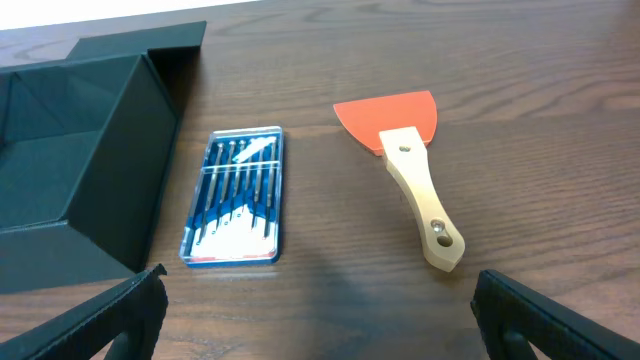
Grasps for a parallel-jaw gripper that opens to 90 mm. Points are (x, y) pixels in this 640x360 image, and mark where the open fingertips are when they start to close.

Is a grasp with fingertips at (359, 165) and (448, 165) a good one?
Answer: Yes

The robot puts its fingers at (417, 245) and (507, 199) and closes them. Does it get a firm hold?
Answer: No

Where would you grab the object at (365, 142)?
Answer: [[375, 175], [439, 165]]

